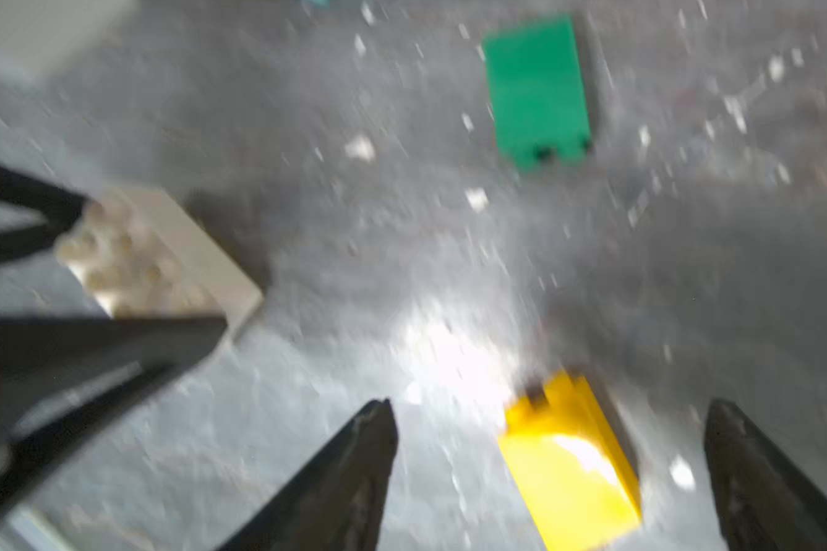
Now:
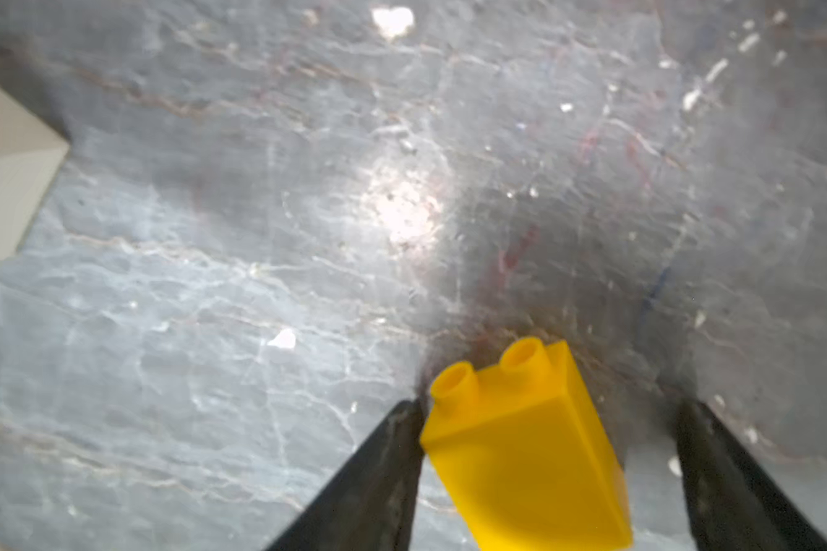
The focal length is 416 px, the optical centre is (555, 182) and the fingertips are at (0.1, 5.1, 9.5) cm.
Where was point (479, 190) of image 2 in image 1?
[525, 284]
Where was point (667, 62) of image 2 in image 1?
[616, 202]
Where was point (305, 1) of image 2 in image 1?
[435, 196]
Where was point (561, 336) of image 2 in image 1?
[581, 371]
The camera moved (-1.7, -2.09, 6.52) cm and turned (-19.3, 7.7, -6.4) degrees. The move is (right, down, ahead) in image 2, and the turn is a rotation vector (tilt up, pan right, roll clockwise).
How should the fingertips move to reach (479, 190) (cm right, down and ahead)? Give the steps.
Match in image 1: (525, 284)
Lens distortion: small, but non-square pixels can throw off triangulation
Depth ≈ 8.5 cm
Right of the camera = (x - centre x) * depth / focal length = (479 - 555) * 8.5 / 416 = -1.6 cm
Down from the camera = (y - centre y) * depth / focal length = (190 - 182) * 8.5 / 416 = 0.2 cm
Offset = (right, down, depth) - fingertips = (-1.6, 0.2, 8.5) - (0.1, 5.1, 9.5) = (-1.7, -4.9, -1.0) cm
Between the fingers? no
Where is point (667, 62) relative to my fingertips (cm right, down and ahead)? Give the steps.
Match in image 1: (616, 202)
Lens distortion: small
With the camera's turn undone = (616, 202) rotated by (19.3, -7.7, 6.4) degrees = (566, 63)
Disparity in x = 566 - 667 = -101 px
Pixels from centre = 566 - 555 = 11 px
Depth = (focal length * move right - pixels from centre * move ahead) / disparity = (416 * (-1.7) - 11 * 6.52) / (-101) = (-707.2 - 71.72) / (-101) = -778.92 / (-101) = 7.7 cm
Right of the camera = (x - centre x) * depth / focal length = (667 - 555) * 7.7 / 416 = 2.1 cm
Down from the camera = (y - centre y) * depth / focal length = (62 - 182) * 7.7 / 416 = -2.2 cm
Offset = (right, down, depth) - fingertips = (2.1, -2.2, 7.7) - (0.1, 5.1, 9.5) = (2.0, -7.3, -1.8) cm
Between the fingers? no
